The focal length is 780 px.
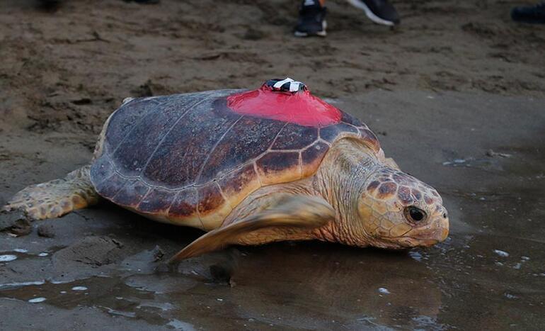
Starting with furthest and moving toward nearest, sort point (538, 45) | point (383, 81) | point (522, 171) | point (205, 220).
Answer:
1. point (538, 45)
2. point (383, 81)
3. point (522, 171)
4. point (205, 220)

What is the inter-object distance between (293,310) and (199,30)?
11.7 ft

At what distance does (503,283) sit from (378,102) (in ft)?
6.47

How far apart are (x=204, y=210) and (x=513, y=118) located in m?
2.32

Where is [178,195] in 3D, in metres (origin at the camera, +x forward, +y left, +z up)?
(2.56, 0.31, -0.10)

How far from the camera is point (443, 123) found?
13.4 feet

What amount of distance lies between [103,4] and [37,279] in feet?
12.2

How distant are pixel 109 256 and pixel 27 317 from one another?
434 mm

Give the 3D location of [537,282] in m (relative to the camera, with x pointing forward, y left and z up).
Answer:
(2.43, -0.82, -0.36)

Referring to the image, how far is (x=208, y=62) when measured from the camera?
4.71 metres

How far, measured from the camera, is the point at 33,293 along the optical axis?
2139 mm

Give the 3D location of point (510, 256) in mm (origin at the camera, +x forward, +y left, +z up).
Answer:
(2625, -799, -304)

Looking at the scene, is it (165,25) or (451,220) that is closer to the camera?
(451,220)

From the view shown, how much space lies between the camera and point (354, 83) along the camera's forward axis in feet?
14.7

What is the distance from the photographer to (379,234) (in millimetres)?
2535

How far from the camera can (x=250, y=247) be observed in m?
2.61

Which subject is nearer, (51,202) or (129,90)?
(51,202)

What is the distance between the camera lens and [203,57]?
4762 mm

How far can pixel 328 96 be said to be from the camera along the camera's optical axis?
4270mm

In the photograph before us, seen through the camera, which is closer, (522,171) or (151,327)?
(151,327)

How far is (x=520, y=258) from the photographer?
8.56 ft

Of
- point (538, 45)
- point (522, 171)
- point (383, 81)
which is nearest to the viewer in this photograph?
point (522, 171)

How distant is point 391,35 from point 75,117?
259 cm
